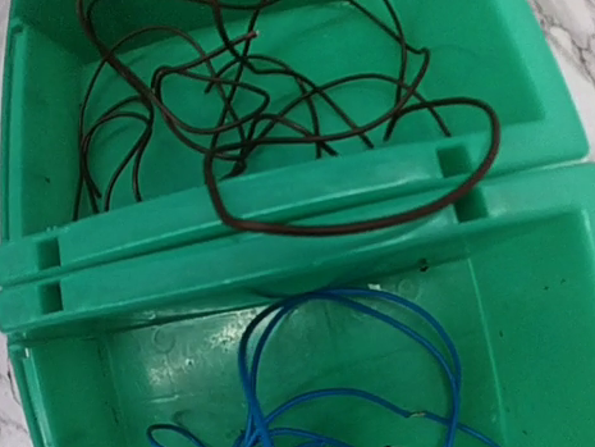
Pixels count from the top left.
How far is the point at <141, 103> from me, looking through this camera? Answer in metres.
0.176 m
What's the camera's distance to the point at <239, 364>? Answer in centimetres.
14.9 cm
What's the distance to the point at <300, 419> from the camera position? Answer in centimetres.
14.9 cm
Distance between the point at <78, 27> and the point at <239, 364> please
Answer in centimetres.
14.9 cm
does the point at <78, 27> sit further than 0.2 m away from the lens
no
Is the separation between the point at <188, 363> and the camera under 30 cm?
yes
